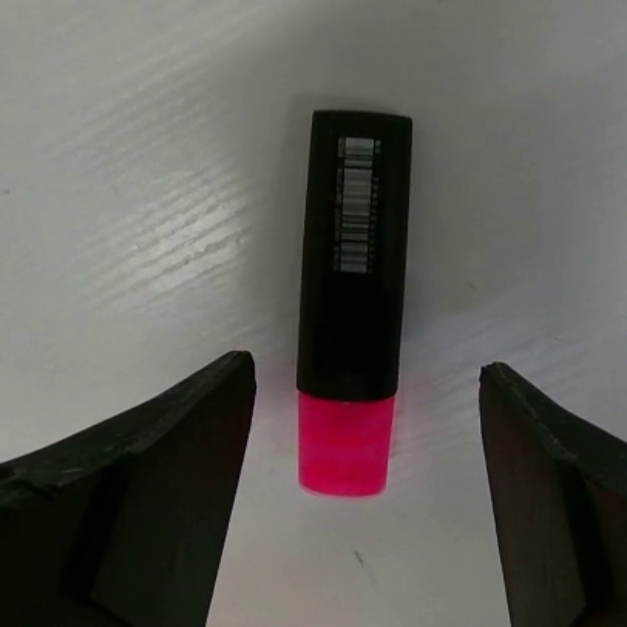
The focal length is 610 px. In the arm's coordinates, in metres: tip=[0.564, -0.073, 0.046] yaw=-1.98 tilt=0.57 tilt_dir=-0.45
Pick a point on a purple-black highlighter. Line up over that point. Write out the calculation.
Purple-black highlighter: pixel (354, 241)
Where the gripper would land: (363, 351)
Offset right in the picture ≈ -0.003 m
Offset up in the picture ≈ 0.029 m
Picture right, in the arm's axes = (cos(yaw), sin(yaw)) = (cos(-1.98), sin(-1.98)) = (-0.398, -0.917)
Picture up, in the arm's axes = (-sin(yaw), cos(yaw)) = (0.917, -0.398)
Move = offset right × picture right + offset up × picture up = -0.003 × (-0.398, -0.917) + 0.029 × (0.917, -0.398) = (0.028, -0.009) m
New position = tip + move = (0.564, -0.073) + (0.028, -0.009) = (0.592, -0.082) m
Distance to move = √(0.028² + (-0.009)²) = 0.029 m
Already lined up (within 0.02 m)? 0.029 ≥ 0.02, so no
